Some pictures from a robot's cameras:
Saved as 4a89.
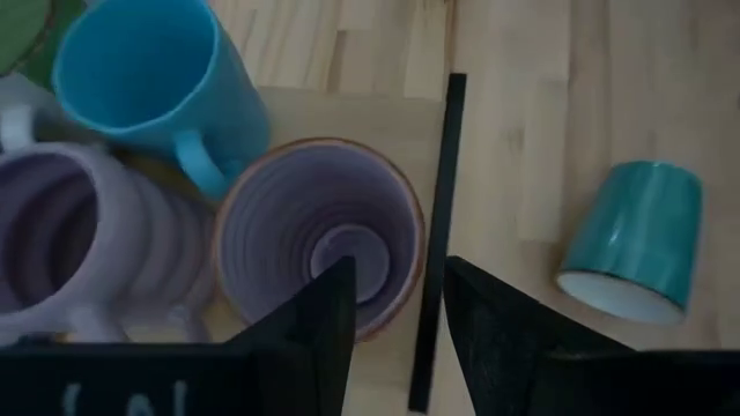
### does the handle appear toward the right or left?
Left

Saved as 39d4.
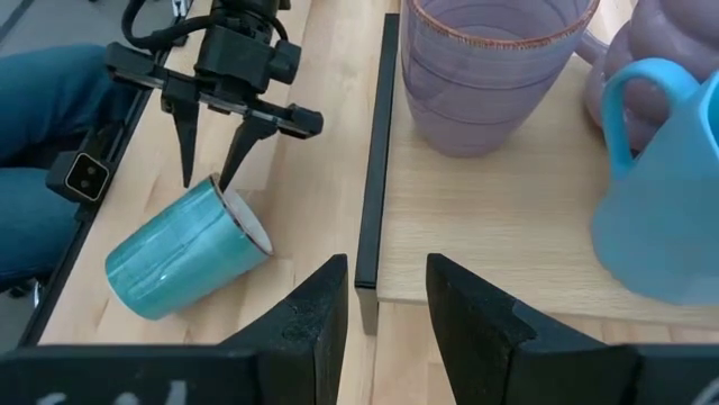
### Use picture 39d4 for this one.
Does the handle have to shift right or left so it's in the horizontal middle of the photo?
Left

